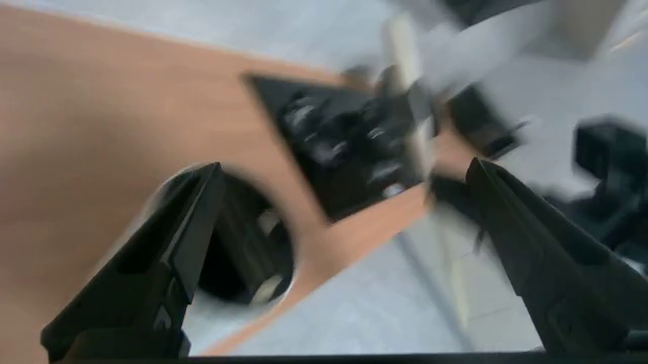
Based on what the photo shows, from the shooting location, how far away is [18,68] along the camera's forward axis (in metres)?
0.358

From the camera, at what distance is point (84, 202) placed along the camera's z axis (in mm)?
330

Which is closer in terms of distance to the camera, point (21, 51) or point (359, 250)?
point (21, 51)

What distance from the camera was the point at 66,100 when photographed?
0.378 metres

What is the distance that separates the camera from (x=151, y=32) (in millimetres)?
509

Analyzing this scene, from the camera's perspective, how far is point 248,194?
31.8cm

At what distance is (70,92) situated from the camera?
38.6 cm

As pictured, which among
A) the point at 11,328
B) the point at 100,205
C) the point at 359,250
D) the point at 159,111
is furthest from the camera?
the point at 359,250

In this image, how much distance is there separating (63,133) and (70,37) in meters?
0.156

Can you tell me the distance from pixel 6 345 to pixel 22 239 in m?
0.086

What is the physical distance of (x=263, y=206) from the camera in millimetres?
324

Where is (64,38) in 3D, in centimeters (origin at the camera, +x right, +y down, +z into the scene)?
(-33.3, -19.0, 41.3)

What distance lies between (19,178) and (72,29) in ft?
0.793

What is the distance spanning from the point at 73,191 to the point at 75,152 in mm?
53

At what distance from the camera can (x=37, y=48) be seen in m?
0.383

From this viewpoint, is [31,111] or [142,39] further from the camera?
[142,39]

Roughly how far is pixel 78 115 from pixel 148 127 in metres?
0.077

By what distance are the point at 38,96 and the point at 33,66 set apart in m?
0.045

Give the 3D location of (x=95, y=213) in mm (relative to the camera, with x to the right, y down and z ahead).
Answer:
(-234, 29, 332)

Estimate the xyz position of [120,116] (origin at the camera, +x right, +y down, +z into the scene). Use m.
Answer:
(-0.261, -0.090, 0.418)

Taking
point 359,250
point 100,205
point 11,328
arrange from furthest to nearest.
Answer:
point 359,250 → point 100,205 → point 11,328

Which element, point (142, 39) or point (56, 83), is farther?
point (142, 39)

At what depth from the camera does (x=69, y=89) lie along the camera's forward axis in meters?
0.387
